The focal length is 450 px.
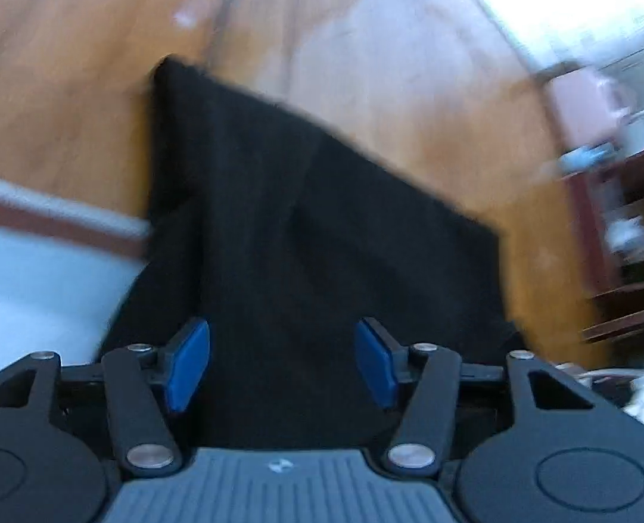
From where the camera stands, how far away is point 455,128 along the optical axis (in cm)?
59.5

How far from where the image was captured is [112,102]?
24.1 centimetres

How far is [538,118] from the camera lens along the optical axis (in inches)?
42.36

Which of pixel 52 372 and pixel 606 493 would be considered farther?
pixel 52 372

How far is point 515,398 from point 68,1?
324 millimetres

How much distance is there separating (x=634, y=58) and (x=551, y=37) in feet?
1.196

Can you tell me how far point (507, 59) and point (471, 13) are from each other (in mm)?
177

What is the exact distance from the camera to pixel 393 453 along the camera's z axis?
6.5cm

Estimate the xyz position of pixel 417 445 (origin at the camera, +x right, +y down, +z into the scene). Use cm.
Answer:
(1.6, 3.0, 6.7)

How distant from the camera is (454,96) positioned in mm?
635

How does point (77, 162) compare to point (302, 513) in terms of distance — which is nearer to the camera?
point (302, 513)

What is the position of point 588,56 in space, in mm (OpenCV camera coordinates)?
(895, -644, 1161)

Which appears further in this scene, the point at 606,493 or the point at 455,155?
the point at 455,155

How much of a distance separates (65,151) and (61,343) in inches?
4.20

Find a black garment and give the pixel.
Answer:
(309, 214)

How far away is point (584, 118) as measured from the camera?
112.9 cm

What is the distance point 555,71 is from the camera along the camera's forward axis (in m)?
1.240

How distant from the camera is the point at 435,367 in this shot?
9.8 cm
